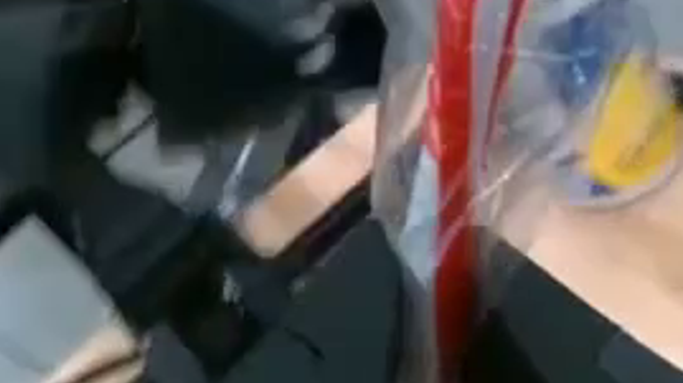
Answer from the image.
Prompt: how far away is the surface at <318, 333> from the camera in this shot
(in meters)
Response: approx. 0.074 meters

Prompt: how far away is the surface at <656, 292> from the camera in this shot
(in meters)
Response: approx. 0.514 meters

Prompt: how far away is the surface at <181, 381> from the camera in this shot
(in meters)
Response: approx. 0.603 meters

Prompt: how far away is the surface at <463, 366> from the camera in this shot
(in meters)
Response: approx. 0.091 meters

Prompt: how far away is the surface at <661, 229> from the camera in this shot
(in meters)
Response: approx. 0.544 meters

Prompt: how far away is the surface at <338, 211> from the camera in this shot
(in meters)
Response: approx. 0.691 meters

